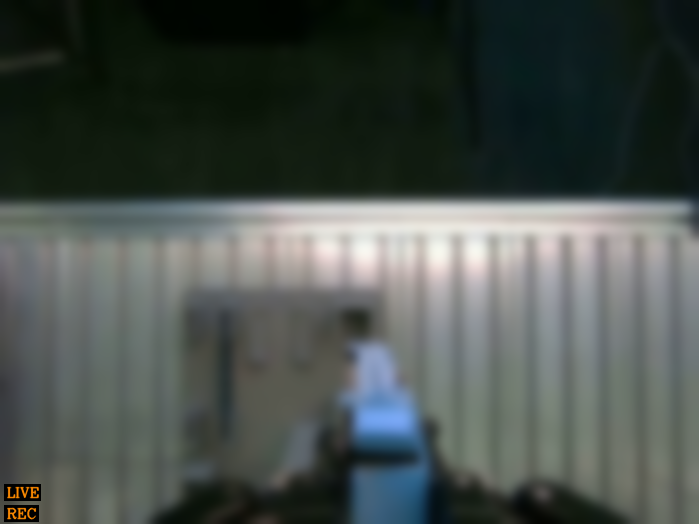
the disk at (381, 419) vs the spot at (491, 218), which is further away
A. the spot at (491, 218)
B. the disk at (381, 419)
A
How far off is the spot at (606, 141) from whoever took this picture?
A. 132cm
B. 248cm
A
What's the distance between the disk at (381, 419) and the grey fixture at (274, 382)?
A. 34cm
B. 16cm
A
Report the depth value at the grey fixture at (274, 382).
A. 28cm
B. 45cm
B
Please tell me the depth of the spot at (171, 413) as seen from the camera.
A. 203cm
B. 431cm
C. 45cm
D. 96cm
C
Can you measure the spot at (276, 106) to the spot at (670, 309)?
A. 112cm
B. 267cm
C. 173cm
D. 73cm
A
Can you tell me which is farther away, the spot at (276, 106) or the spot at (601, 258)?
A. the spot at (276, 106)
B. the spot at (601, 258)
A
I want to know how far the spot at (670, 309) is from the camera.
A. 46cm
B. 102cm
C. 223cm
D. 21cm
A
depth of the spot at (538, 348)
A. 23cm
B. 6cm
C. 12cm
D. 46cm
D
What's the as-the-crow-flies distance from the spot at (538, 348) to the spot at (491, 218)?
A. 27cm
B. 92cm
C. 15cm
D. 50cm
C
